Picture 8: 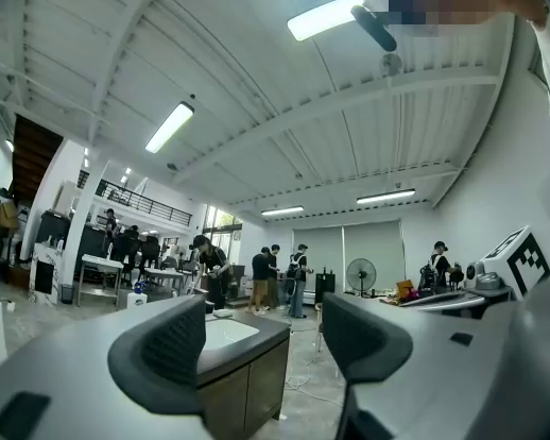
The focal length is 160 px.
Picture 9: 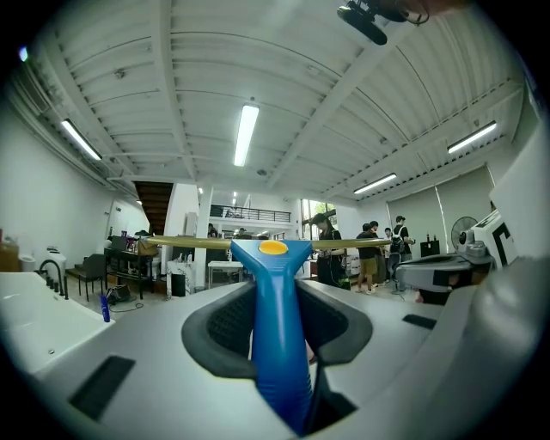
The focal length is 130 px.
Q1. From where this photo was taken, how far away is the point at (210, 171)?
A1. The estimated depth of the point at (210, 171) from the camera is 3.15 m.

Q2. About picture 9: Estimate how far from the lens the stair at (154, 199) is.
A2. Along the camera's viewing axis, the stair at (154, 199) is 3.36 m out.

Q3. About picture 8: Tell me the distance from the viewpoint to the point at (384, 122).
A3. By my estimate, the point at (384, 122) is 1.86 m from the camera.

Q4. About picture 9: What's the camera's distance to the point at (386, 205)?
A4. The z-distance from the camera to the point at (386, 205) is 3.83 m.

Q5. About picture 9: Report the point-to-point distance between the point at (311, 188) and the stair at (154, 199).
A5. Measured in 3D, the distance from the point at (311, 188) to the stair at (154, 199) is 5.24 m.

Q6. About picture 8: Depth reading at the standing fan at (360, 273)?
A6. Measured from the camera, the standing fan at (360, 273) is 3.98 m away.

